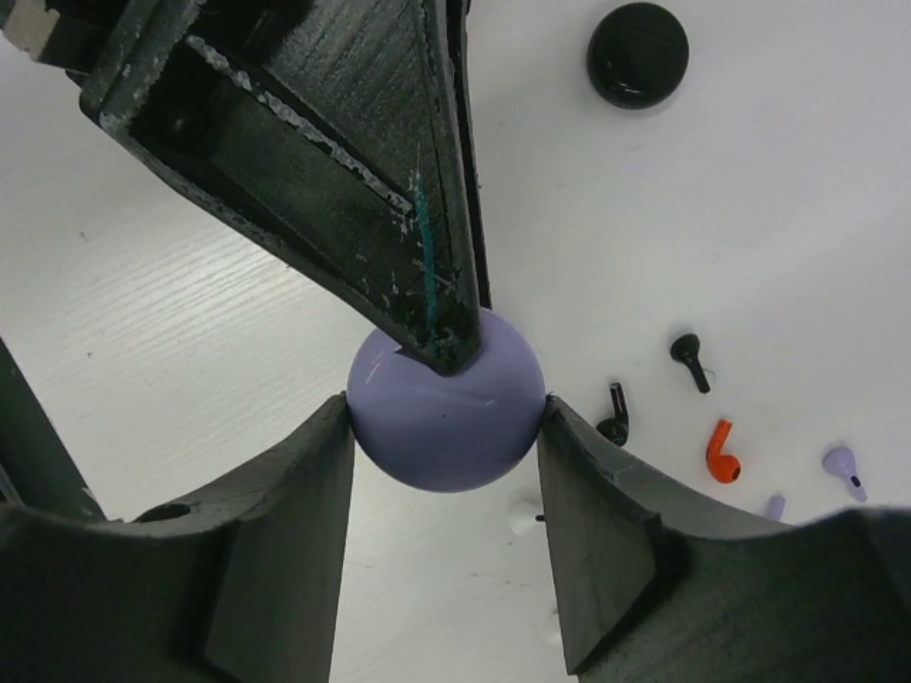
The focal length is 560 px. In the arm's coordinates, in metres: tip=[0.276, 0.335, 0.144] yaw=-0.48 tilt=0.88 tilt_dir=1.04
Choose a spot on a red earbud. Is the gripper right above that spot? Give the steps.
Red earbud: at (722, 466)
Spot straight below the gripper: (448, 406)
Offset right in the picture ≈ 0.147 m
Offset up in the picture ≈ -0.046 m
Picture right, in the arm's axes = (cos(yaw), sin(yaw)) = (cos(-0.48), sin(-0.48)) = (0.887, -0.462)
Picture up, in the arm's axes = (-sin(yaw), cos(yaw)) = (0.462, 0.887)
Move = offset right · picture right + offset up · picture up = 0.147 · (0.887, -0.462) + (-0.046) · (0.462, 0.887) = (0.109, -0.109) m
Target = tip + move = (0.276, 0.335) + (0.109, -0.109) = (0.385, 0.226) m
Length of the move = √(0.109² + (-0.109)²) = 0.154 m
Lined up (within 0.02 m)? 0.154 ≥ 0.02, so no
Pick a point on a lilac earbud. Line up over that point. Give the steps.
Lilac earbud: at (840, 458)
Spot straight below the gripper: (448, 406)
Offset right in the picture ≈ 0.212 m
Offset up in the picture ≈ -0.044 m
Picture right, in the arm's axes = (cos(yaw), sin(yaw)) = (cos(-0.48), sin(-0.48)) = (0.887, -0.462)
Picture up, in the arm's axes = (-sin(yaw), cos(yaw)) = (0.462, 0.887)
Move = offset right · picture right + offset up · picture up = 0.212 · (0.887, -0.462) + (-0.044) · (0.462, 0.887) = (0.168, -0.137) m
Target = tip + move = (0.276, 0.335) + (0.168, -0.137) = (0.444, 0.198) m
Length of the move = √(0.168² + (-0.137)²) = 0.217 m
Lined up before the move (within 0.02 m)? 0.217 ≥ 0.02, so no
